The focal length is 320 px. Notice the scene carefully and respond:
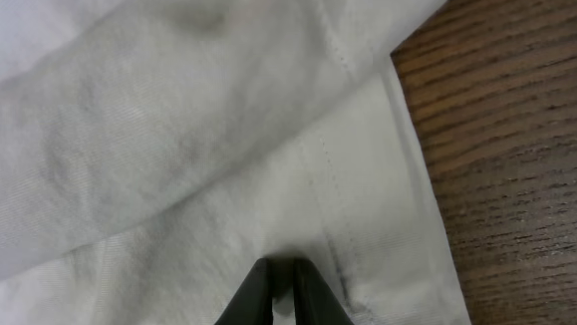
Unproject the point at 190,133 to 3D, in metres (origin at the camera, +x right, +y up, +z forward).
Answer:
(-0.027, 0.008, 0.090)

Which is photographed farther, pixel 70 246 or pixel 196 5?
pixel 70 246

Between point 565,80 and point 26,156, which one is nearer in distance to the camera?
point 565,80

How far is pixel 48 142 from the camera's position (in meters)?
0.102

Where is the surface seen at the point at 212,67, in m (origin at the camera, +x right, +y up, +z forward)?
(-0.020, 0.025, 0.086)

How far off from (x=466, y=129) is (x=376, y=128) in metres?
0.022

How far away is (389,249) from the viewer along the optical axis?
0.093 m

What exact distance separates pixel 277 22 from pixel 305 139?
0.102 ft

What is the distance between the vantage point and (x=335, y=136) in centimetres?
8.8

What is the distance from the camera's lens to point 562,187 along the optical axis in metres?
0.080

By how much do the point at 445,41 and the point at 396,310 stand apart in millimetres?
77

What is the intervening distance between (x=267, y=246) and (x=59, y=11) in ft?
0.301

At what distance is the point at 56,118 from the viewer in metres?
0.100

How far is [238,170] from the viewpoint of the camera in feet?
0.315

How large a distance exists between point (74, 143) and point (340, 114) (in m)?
0.082

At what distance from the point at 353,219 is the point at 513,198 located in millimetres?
41

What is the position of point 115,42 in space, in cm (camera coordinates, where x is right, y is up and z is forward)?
(-4.9, 3.4, 9.1)

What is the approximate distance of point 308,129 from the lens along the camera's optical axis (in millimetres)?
89

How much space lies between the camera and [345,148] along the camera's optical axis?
0.088 m

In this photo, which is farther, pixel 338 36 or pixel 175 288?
pixel 175 288

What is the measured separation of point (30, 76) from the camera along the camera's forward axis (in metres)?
0.099
